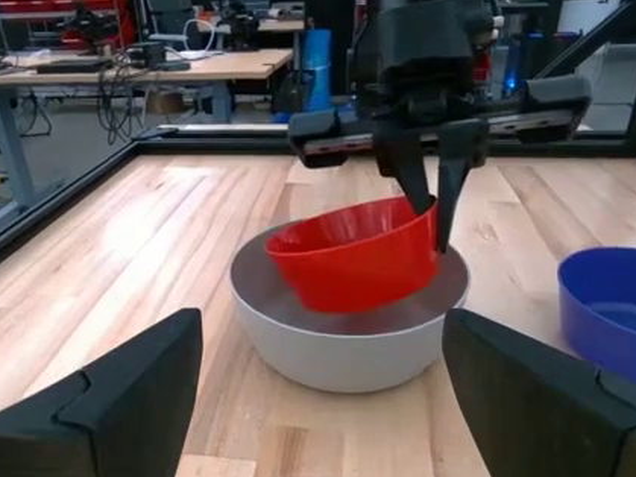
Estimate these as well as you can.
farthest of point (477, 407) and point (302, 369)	Point (302, 369)
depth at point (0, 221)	2.41 m
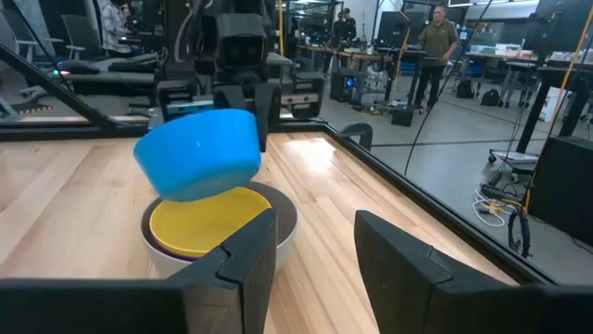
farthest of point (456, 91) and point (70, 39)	Point (456, 91)
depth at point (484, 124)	4.78 m
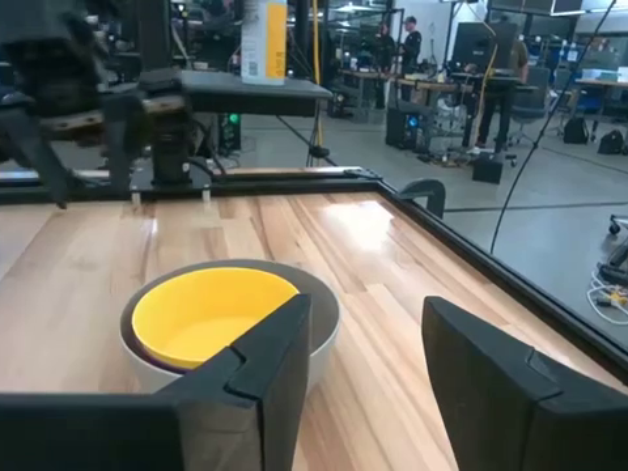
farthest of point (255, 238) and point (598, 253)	Point (598, 253)
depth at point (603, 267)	2.59 m
